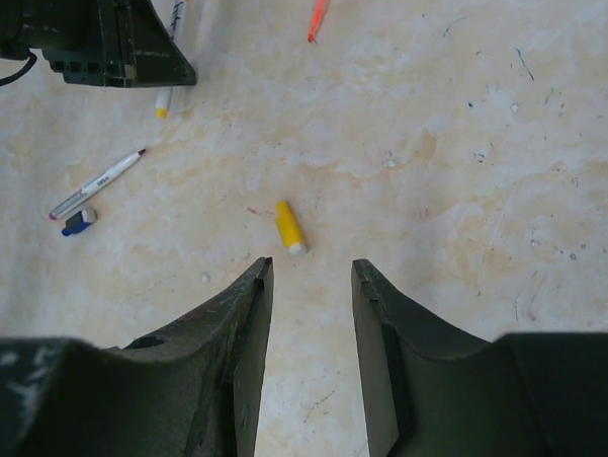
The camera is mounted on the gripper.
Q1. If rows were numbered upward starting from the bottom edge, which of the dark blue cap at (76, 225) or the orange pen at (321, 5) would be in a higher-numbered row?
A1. The orange pen

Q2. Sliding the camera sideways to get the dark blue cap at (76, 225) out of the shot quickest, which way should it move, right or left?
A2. Right

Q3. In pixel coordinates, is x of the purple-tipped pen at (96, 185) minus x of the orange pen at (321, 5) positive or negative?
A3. Negative

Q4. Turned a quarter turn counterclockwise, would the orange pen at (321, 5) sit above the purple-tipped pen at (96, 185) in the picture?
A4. Yes

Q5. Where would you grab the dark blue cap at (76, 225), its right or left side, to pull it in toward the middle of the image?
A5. Right

